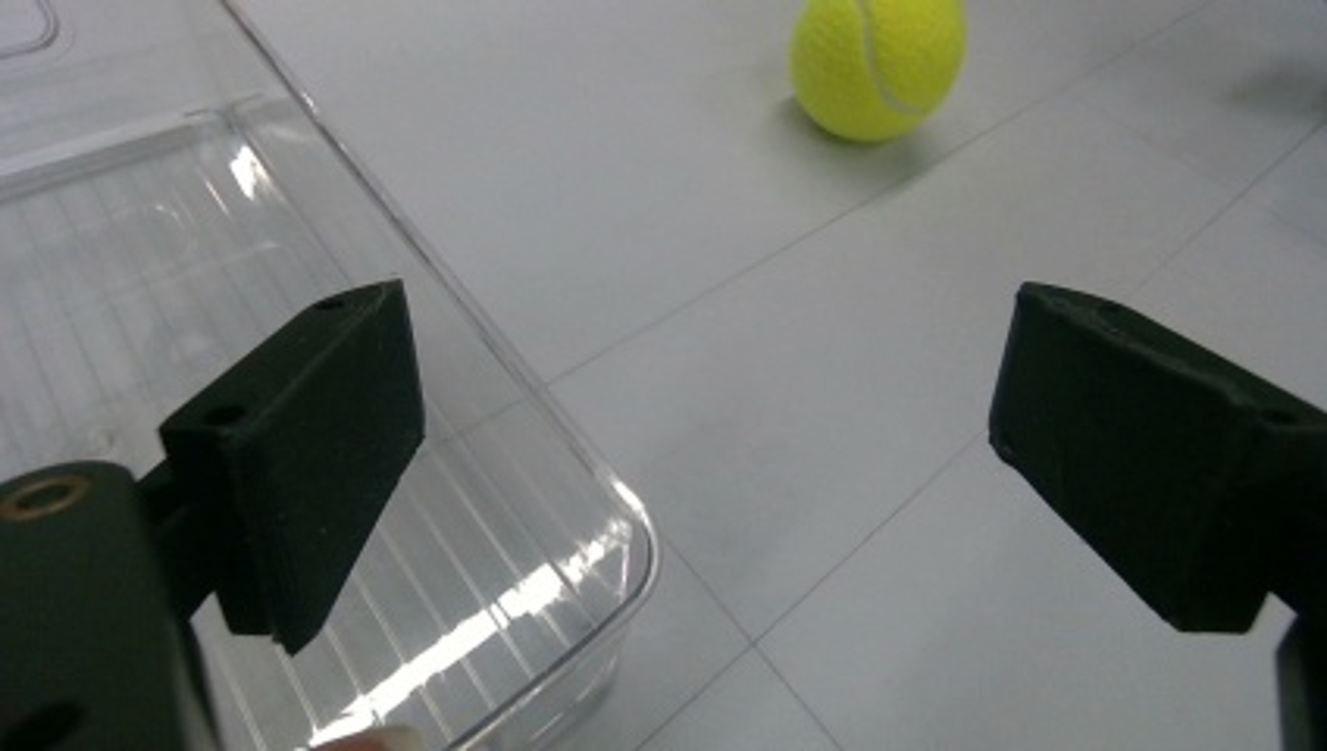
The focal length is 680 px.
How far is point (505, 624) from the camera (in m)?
0.160
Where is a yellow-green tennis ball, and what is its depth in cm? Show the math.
Location: (877, 48)
Opposite edges: (793, 70), (956, 70)
Size in the image = 956 - 793 = 163 px
Actual size ≈ 6.0 cm
Depth = focal length × actual size / size in the image = 680 × 6.0 / 163 = 25.0 cm
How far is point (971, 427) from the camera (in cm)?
21.1
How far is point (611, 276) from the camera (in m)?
0.228
